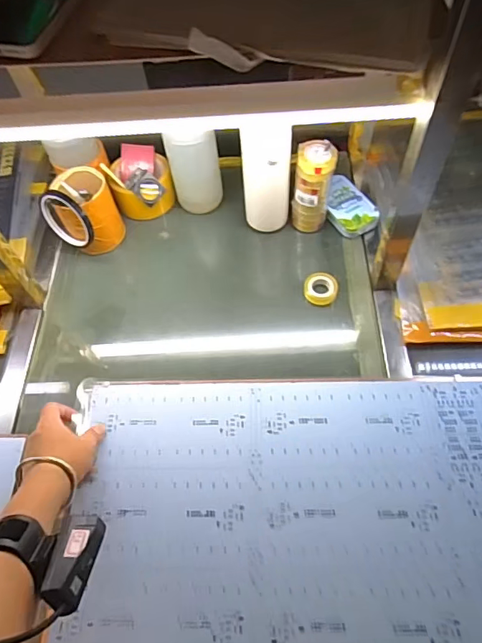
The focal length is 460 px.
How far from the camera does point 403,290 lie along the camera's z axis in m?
0.635

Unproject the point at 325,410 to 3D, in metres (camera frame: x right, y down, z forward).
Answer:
(0.105, 0.111, 0.569)

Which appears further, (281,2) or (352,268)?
(352,268)

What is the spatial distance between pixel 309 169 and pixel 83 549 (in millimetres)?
501

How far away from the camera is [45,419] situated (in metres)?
0.513

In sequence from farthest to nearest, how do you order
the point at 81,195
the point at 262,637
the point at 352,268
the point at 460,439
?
the point at 352,268, the point at 81,195, the point at 460,439, the point at 262,637

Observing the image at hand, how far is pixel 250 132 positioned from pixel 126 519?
493 millimetres

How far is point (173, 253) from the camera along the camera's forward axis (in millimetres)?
758

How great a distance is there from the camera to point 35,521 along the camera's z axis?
397 mm

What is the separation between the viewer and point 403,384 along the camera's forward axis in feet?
1.899

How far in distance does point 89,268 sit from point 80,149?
177 millimetres

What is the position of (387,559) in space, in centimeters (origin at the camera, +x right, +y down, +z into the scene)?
(15.5, 25.2, 48.6)

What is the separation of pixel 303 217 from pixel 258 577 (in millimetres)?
483

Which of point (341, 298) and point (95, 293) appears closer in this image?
point (341, 298)

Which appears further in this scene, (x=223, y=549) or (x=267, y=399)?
(x=267, y=399)

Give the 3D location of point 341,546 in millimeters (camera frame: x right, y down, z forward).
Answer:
(108, 242, 494)

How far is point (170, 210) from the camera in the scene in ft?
2.435

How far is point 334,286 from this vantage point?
640 millimetres

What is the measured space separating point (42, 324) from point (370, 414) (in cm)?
46.9

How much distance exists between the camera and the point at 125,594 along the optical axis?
477 mm

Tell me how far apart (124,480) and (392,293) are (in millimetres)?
432

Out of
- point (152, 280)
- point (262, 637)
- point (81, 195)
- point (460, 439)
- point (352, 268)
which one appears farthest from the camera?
point (152, 280)

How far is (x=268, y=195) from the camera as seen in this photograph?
65.5 cm
